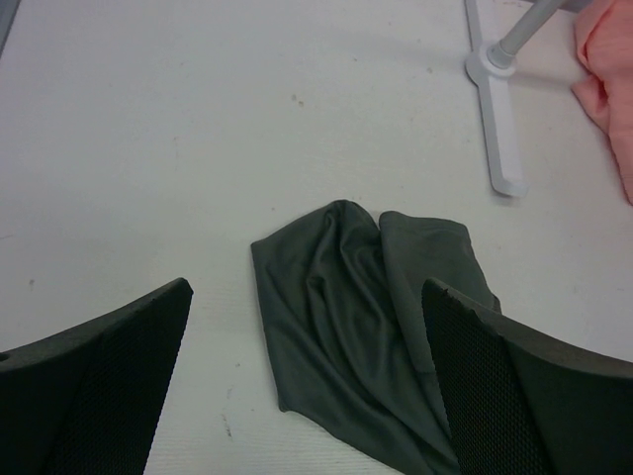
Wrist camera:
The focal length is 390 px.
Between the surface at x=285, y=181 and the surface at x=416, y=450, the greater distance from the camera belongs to the surface at x=285, y=181.
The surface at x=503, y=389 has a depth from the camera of 85 millimeters.
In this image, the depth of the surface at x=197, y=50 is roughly 427 millimeters.
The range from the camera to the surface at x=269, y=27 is 457 millimeters.
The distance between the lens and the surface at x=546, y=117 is 507 millimeters.
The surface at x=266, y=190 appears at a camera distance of 397 millimeters.
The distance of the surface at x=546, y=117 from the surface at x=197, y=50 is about 447 millimeters.
